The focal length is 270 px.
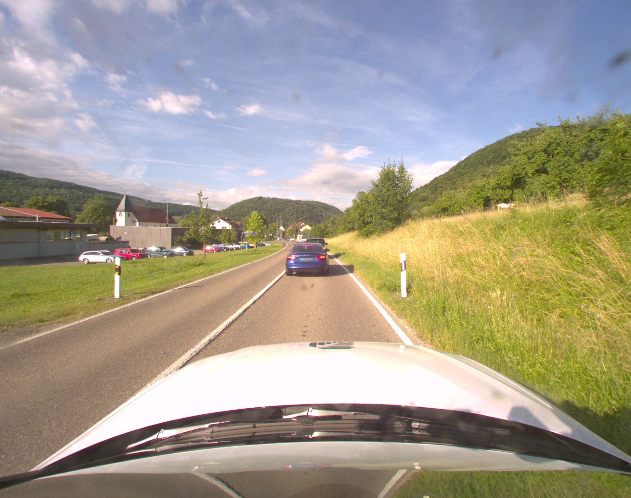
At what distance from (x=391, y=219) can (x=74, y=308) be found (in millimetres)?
25273

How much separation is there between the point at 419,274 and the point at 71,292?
1361 cm

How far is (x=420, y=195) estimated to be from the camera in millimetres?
27105

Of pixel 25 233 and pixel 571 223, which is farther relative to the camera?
pixel 25 233

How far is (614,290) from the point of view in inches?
153

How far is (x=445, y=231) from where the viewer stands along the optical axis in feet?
47.9

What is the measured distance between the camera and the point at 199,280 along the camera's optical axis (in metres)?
10.9

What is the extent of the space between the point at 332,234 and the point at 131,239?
46077 millimetres

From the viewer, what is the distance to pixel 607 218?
692 cm

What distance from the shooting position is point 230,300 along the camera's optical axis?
7081 mm

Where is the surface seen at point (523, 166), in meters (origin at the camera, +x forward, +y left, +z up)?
(21.86, -17.55, 6.87)

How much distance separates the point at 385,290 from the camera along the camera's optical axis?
734 centimetres

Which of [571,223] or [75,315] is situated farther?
[571,223]

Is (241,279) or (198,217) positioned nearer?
(241,279)

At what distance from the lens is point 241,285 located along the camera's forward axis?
929 cm

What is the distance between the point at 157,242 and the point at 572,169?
69.7m

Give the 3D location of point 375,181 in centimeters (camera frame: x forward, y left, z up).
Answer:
(2781, -631, 691)

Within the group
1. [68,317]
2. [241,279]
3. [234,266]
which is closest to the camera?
[68,317]

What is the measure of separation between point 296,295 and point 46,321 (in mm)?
5142

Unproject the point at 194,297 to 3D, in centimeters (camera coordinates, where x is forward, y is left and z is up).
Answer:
(756, 324, -127)

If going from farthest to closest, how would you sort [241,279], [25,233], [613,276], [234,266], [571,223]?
[25,233]
[234,266]
[241,279]
[571,223]
[613,276]

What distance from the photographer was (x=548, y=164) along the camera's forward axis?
20737 mm

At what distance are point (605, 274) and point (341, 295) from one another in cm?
518
